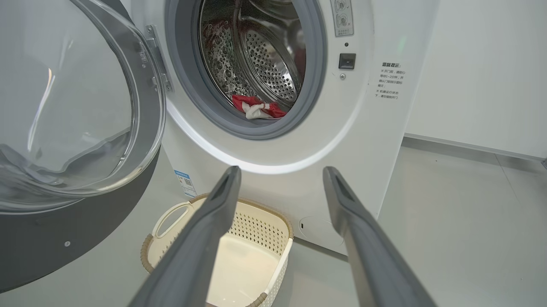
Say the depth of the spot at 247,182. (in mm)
483mm

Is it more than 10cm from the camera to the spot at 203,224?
Nope

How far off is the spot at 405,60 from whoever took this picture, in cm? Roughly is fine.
24cm

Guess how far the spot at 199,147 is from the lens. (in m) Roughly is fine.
0.49m

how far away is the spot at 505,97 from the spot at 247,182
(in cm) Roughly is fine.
84cm

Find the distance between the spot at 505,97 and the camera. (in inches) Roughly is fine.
24in

